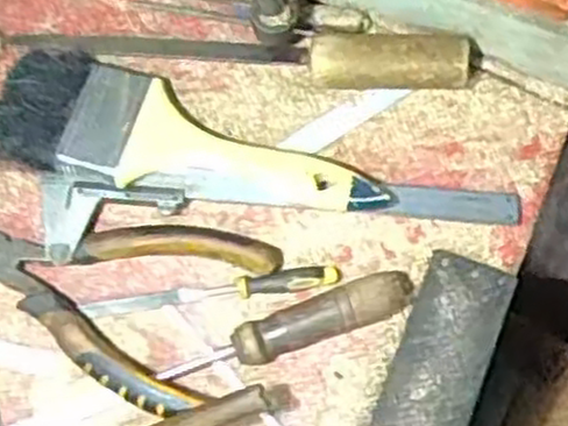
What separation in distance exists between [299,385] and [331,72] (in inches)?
5.92

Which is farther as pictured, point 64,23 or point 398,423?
point 64,23

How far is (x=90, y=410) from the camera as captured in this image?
410 mm

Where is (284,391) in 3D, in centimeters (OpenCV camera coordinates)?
(0.0, 8.4, 41.3)

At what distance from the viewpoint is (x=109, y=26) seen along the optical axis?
451mm

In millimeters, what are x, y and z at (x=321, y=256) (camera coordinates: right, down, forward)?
(18, 21, 424)

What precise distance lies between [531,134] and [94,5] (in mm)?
233

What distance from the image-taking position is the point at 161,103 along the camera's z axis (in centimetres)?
42.4

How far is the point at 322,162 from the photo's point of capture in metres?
0.412

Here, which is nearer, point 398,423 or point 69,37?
point 398,423

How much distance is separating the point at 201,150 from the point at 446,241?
0.126 meters

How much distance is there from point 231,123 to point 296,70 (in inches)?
1.67

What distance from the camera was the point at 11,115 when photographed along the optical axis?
0.414 m

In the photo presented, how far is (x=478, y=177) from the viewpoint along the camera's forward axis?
431 millimetres

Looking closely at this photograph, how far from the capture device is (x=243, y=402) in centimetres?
37.0

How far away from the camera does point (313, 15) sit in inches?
17.31

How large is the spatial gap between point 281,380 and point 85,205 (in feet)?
0.412

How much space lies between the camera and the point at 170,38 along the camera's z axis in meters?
0.448

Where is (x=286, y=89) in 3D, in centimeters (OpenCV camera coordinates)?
(0.1, -6.3, 44.0)

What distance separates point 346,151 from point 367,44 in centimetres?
5.4
